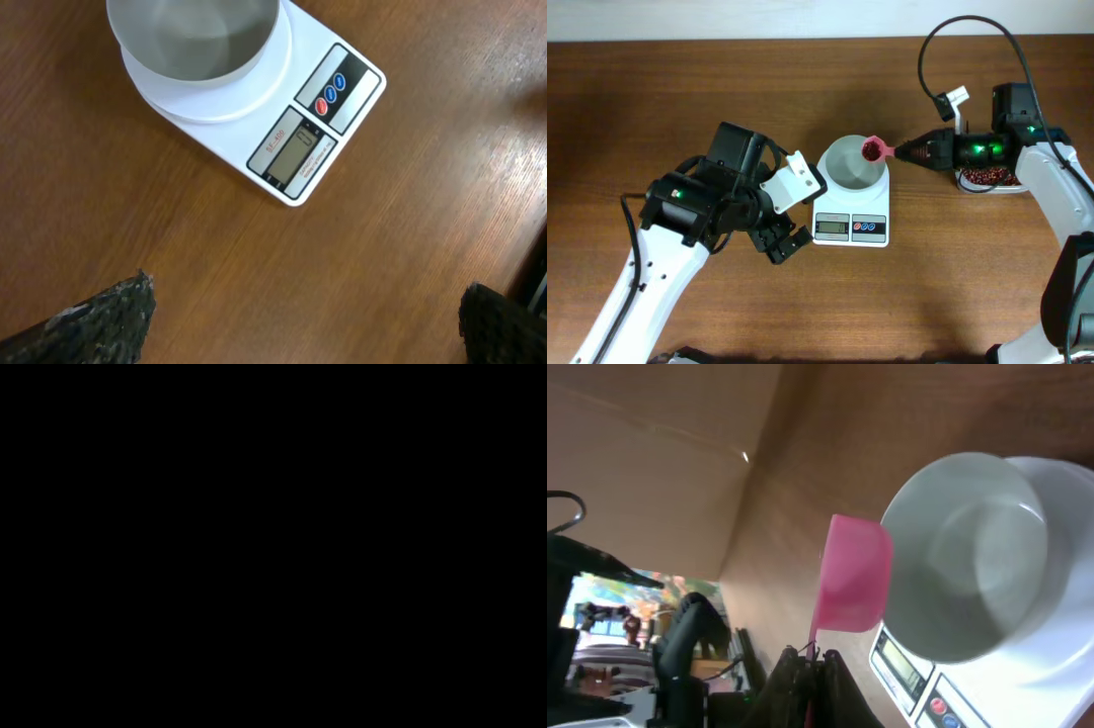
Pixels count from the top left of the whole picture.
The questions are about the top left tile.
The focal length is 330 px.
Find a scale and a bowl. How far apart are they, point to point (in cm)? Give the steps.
Scale: at (312, 131), depth ≈ 29.9 cm
Bowl: at (195, 40), depth ≈ 27.2 cm
Gap across the image ≈ 12.1 cm
Depth gap = 29.9 - 27.2 = 2.7 cm
Distance = √(gap across the image² + depth gap²) = √(12.1² + 2.7²) = 12.4 cm
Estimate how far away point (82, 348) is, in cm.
6.6
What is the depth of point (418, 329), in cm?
31.4
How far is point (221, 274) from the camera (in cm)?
30.5
